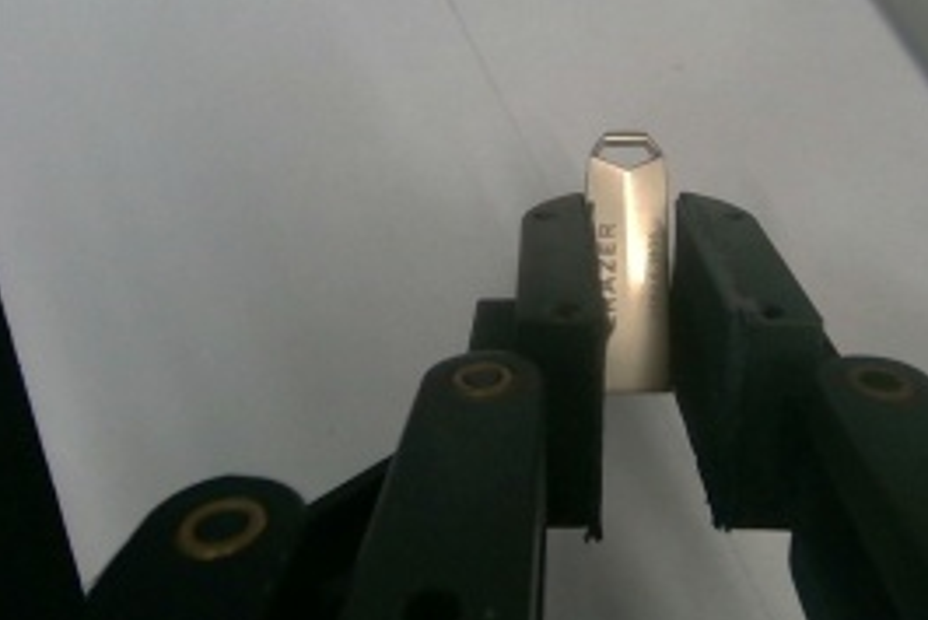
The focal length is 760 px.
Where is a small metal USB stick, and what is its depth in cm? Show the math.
Pixel: (632, 264)
Endpoints: (626, 134), (626, 390)
Apparent size = 390 - 134 = 256 px
Physical size ≈ 3.2 cm
Depth = focal length × physical size / apparent size = 760 × 3.2 / 256 = 9.5 cm
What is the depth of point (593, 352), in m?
0.075
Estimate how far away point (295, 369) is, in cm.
14.4
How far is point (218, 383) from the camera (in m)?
0.145
